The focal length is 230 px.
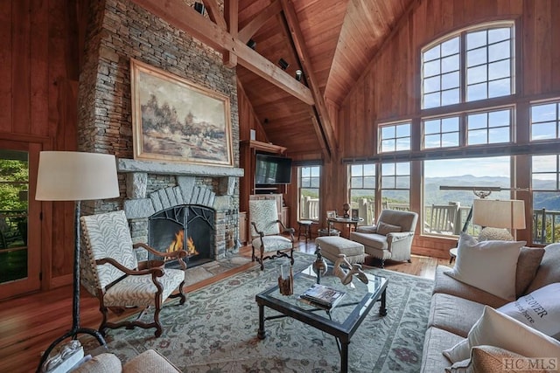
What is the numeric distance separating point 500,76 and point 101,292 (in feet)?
21.4

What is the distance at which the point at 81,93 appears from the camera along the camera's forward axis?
3.03 metres

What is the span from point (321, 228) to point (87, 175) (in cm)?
520

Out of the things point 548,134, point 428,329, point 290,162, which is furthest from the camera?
point 290,162

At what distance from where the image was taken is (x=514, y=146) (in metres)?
3.91

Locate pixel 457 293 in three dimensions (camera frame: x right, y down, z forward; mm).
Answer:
(1526, 927, 2010)

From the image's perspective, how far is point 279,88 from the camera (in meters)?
5.21

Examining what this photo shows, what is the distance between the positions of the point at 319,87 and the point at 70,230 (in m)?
4.87

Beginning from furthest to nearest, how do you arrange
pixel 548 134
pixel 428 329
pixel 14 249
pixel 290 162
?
1. pixel 290 162
2. pixel 548 134
3. pixel 14 249
4. pixel 428 329

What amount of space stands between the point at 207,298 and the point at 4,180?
9.03ft

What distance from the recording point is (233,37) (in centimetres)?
325

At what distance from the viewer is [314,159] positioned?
20.1 feet

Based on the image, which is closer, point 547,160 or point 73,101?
point 73,101

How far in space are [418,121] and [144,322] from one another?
5558mm

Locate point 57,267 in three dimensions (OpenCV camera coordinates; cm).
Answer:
(-292, 107, 306)

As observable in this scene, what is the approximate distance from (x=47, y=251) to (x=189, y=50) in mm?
3489

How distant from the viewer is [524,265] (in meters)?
1.89

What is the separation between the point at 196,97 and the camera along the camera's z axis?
382 cm

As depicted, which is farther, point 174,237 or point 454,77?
point 454,77

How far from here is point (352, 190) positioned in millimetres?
5750

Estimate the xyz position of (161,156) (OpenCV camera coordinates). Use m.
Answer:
(-1.68, -0.42, 3.30)

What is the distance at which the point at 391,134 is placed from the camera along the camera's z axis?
5176mm

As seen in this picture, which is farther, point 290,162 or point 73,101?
point 290,162
